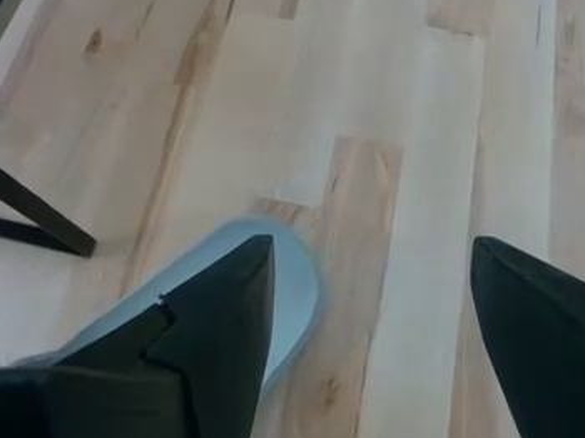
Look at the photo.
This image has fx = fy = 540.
How much should the hand move in the plane normal to the approach direction to point right at the light grey slide @ (x=296, y=286)?

left by 1.0 inches, down by 3.8 inches

What distance is the light grey slide @ (x=296, y=286) from the camera at?

10.8 inches

